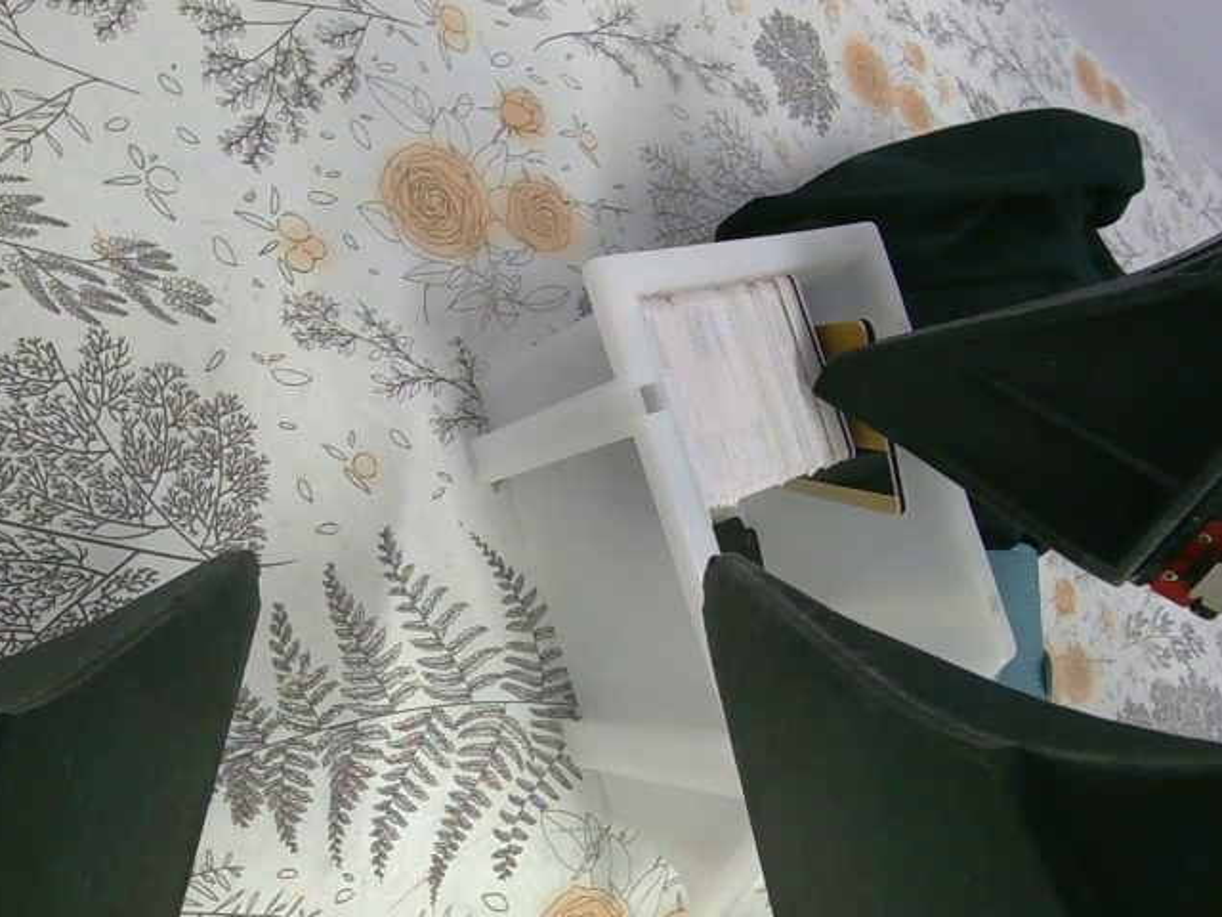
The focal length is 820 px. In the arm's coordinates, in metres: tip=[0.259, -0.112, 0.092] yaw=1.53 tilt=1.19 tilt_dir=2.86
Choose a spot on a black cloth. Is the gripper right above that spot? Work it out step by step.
Black cloth: pixel (988, 195)
Where the gripper would land: (325, 604)
Error right in the picture: about 0.210 m
Error up in the picture: about 0.148 m
Picture right, in the arm's axes = (cos(yaw), sin(yaw)) = (cos(1.53), sin(1.53)) = (0.041, 0.999)
Picture up, in the arm's axes = (-sin(yaw), cos(yaw)) = (-0.999, 0.041)
Move = error right * picture right + error up * picture up = 0.210 * (0.041, 0.999) + 0.148 * (-0.999, 0.041) = (-0.139, 0.216) m
Goal = tip + move = (0.259, -0.112) + (-0.139, 0.216) = (0.120, 0.104) m
Distance to move = sqrt((-0.139)^2 + 0.216^2) = 0.257 m
Lined up (within 0.02 m)? 0.257 >= 0.02, so no
